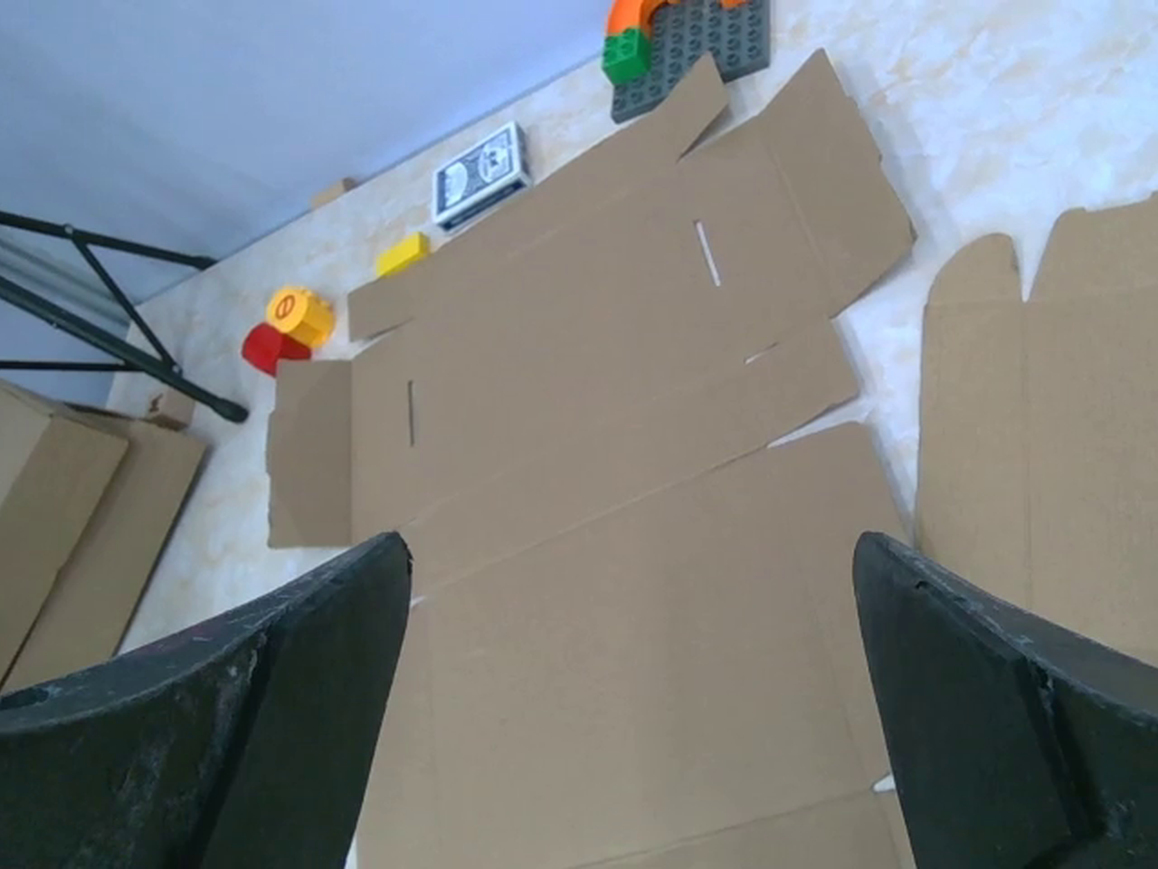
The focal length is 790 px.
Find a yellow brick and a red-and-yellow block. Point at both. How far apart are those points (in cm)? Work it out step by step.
Yellow brick: pixel (409, 248), depth ≈ 67.2 cm
Red-and-yellow block: pixel (303, 315), depth ≈ 68.7 cm
Gap in the image plane ≈ 11.3 cm
Depth gap = 68.7 - 67.2 = 1.5 cm
Total distance = sqrt(gap in the image plane^2 + depth gap^2) = sqrt(11.3^2 + 1.5^2) = 11.4 cm
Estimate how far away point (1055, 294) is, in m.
0.39
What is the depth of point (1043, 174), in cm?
41.8
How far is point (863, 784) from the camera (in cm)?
35.0
